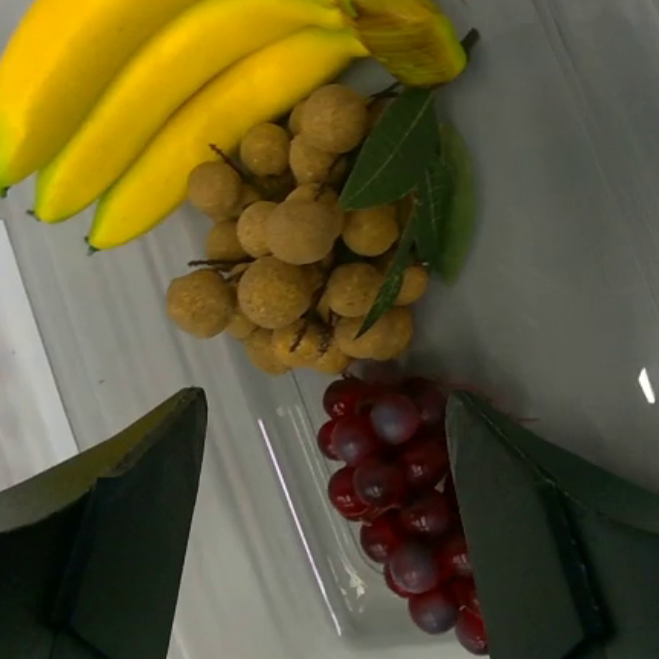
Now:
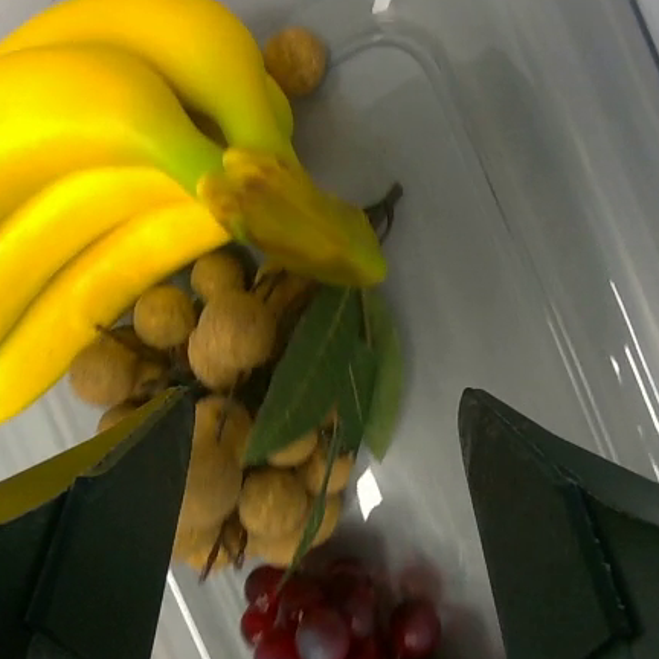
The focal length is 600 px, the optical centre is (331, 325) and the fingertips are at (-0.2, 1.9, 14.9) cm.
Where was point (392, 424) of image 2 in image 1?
[463, 253]
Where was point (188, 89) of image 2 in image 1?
out of view
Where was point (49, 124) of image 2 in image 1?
out of view
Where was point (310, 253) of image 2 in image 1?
[402, 19]
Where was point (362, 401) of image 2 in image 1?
[437, 218]
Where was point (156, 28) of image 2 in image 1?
out of view
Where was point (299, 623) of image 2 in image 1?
[375, 404]
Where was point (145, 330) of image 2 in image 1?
[251, 155]
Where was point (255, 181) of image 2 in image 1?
out of view
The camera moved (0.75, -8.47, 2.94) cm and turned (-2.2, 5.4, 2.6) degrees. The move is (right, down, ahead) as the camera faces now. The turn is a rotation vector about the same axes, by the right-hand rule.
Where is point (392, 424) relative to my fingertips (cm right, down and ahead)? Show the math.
Same point in image 1: (463, 253)
Lens distortion: small
Without the rotation = (463, 253) rotated by (2.2, -5.4, -2.6) degrees = (401, 226)
Parallax in y = 226 − 424 = -198 px
Pixels from centre = 226 − 325 = -99 px
Depth = (focal length × move down − pixels from centre × move ahead) / parallax = (600 × (-8.47) − (-99) × 2.94) / (-198) = (-5082 − (-291.06)) / (-198) = -4790.94 / (-198) = 24.2 cm
Right of the camera = (x − centre x) × depth / focal length = (392 − 331) × 24.2 / 600 = 2.5 cm
Down from the camera = (y − centre y) × depth / focal length = (424 − 325) × 24.2 / 600 = 4.0 cm
From the fingertips = (right, down, depth) − fingertips = (2.5, 4.0, 24.2) − (-0.2, 1.9, 14.9) = (2.7, 2.1, 9.3) cm
Between the fingers? no
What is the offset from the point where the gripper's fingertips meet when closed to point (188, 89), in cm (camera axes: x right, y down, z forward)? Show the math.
Same point in image 1: out of view, so can't triangulate
Estimated depth ≈ 17.2 cm
Right of the camera = (x − centre x) × depth / focal length = (188 − 331) × 17.2 / 600 = -4.1 cm
Down from the camera = (y − centre y) × depth / focal length = (89 − 325) × 17.2 / 600 = -6.8 cm
From the fingertips = (right, down, depth) − fingertips = (-4.1, -6.8, 17.2) − (-0.2, 1.9, 14.9) = (-3.9, -8.7, 2.3) cm
Between the fingers? no
